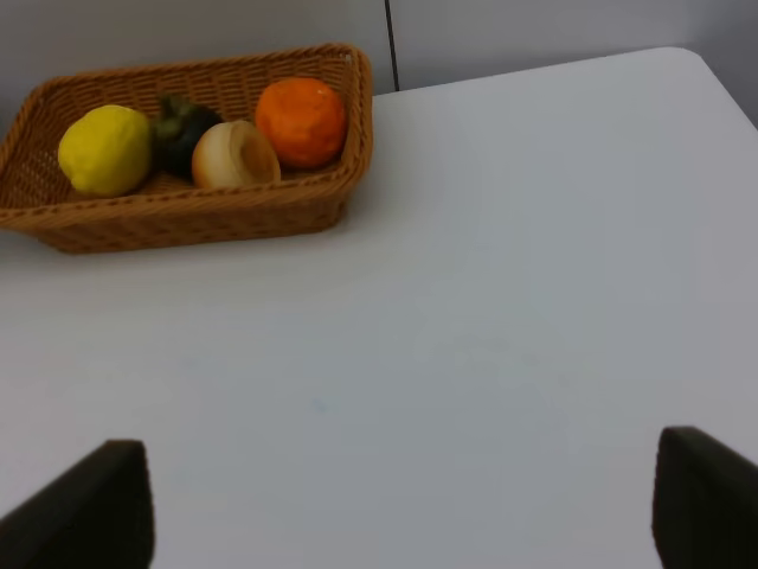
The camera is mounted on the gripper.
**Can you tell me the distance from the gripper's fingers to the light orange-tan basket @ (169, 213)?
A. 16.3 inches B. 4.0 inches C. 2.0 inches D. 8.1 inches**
A

